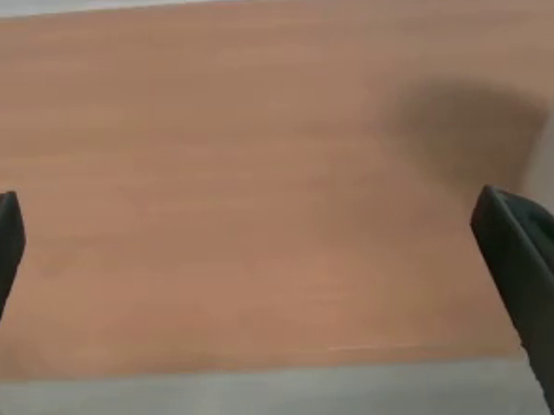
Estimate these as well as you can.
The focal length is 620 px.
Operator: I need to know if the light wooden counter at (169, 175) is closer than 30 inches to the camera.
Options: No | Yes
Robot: Yes
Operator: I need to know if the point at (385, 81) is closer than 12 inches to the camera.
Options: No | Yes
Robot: No
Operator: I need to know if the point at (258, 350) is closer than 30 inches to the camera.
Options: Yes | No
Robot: Yes
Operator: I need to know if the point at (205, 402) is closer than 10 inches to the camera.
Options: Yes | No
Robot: No
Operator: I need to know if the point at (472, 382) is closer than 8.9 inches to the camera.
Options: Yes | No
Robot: No
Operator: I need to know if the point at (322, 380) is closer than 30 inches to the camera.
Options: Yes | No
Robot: Yes
